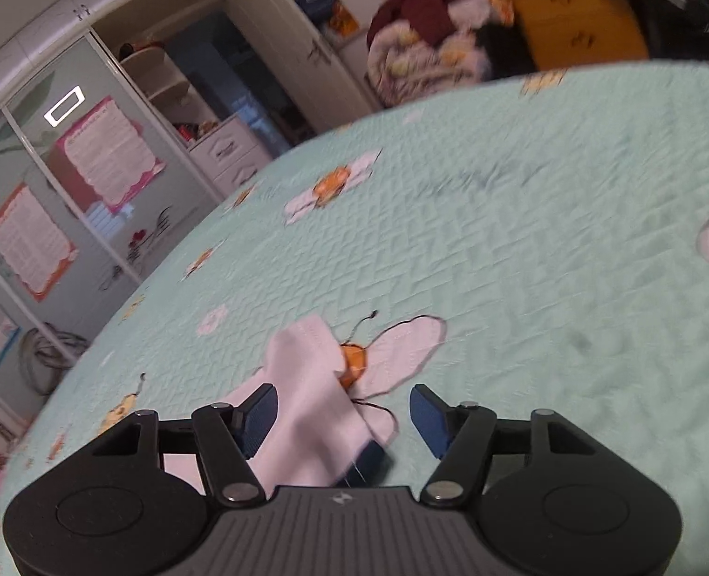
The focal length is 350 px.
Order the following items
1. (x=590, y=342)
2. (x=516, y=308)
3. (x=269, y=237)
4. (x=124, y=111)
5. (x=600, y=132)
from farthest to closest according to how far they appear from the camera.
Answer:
1. (x=124, y=111)
2. (x=269, y=237)
3. (x=600, y=132)
4. (x=516, y=308)
5. (x=590, y=342)

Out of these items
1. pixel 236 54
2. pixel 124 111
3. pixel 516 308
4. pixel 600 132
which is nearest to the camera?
pixel 516 308

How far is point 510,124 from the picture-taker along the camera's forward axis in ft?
1.00

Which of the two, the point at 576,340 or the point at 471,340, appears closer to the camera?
the point at 576,340

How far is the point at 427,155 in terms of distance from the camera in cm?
35.9

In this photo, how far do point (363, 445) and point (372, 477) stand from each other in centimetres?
1.4

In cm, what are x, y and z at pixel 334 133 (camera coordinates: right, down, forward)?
(-4.7, -38.5, 80.2)

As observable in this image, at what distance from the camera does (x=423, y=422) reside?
111 mm

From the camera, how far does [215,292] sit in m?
0.42

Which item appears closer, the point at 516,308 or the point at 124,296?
the point at 516,308

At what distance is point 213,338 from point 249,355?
0.09 m

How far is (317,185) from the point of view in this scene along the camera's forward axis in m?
0.52

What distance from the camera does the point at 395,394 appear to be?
153 mm

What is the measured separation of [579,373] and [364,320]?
0.13m

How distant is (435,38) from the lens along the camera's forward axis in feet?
2.93

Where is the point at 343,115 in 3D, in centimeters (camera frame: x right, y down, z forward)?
(-7.3, -129.7, 237.0)

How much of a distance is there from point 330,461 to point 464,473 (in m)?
0.08

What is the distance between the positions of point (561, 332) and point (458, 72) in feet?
3.60

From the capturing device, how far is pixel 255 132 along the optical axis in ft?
6.25

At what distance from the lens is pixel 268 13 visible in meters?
1.88

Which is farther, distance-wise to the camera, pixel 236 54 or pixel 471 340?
pixel 236 54

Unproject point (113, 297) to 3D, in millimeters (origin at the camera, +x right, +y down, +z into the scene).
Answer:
(-1403, 37, 1667)

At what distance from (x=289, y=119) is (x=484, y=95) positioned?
291.5 cm
